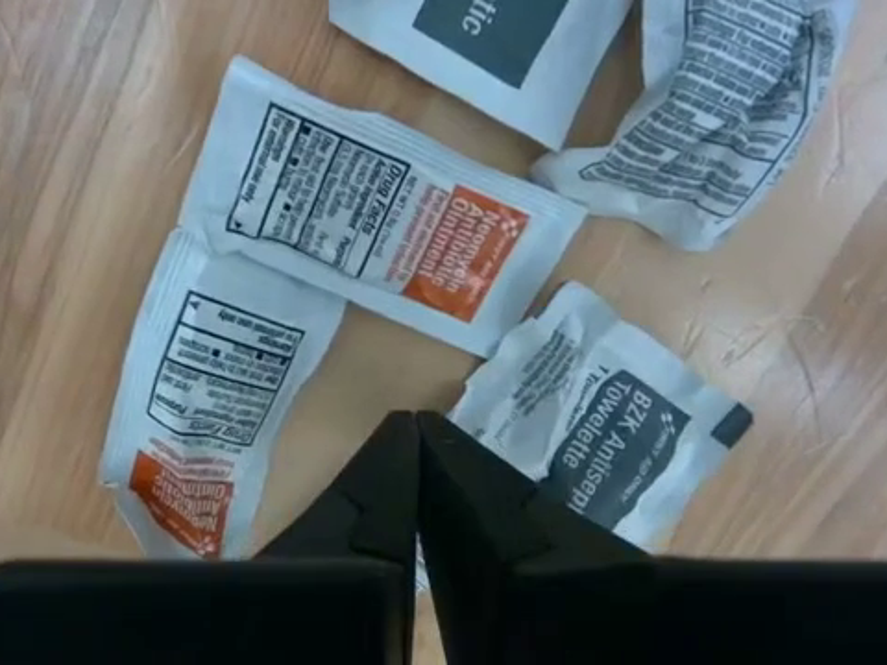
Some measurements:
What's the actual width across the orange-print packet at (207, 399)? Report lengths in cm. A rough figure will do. 3 cm.
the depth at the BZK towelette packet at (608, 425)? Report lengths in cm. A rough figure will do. 12 cm.
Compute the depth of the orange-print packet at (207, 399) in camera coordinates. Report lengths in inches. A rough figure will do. 4 in.
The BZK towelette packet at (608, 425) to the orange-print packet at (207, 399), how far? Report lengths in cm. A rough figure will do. 8 cm.
